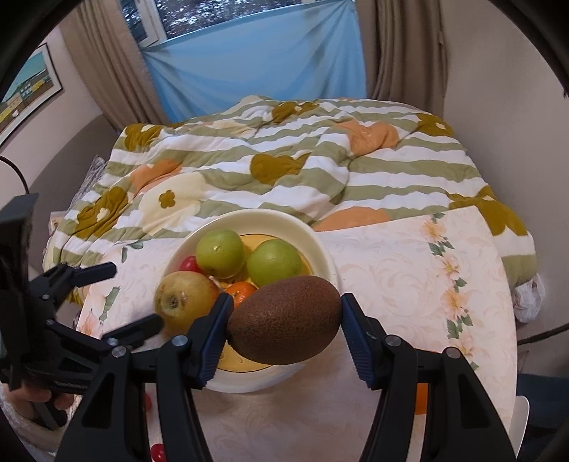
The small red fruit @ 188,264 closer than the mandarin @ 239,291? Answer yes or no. No.
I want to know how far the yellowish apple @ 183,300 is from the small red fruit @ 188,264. 71 mm.
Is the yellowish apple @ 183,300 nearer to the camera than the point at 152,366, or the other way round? The point at 152,366.
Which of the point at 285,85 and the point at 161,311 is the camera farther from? The point at 285,85.
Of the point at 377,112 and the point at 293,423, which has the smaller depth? The point at 293,423.
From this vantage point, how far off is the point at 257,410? 162 mm.
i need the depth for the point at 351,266 232 mm.
